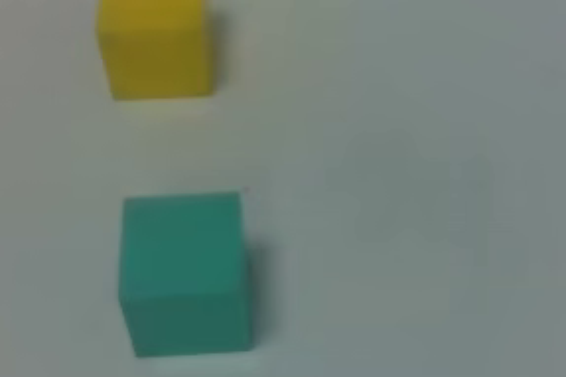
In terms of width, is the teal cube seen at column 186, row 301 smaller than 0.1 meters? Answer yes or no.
yes
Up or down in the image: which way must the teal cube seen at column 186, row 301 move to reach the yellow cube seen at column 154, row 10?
up
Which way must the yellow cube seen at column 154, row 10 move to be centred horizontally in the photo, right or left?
right
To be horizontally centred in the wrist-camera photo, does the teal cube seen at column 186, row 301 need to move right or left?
right
